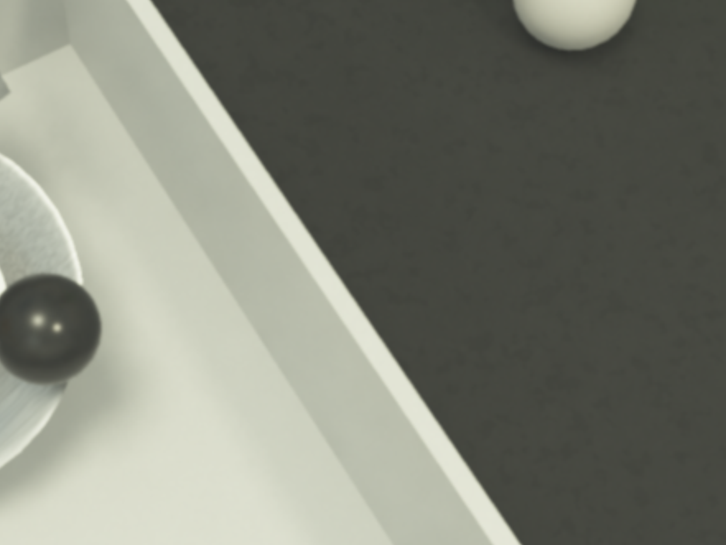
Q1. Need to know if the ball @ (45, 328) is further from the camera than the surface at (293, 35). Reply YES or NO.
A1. NO

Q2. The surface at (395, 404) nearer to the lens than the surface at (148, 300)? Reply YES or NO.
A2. YES

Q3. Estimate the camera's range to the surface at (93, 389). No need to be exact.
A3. 701 mm

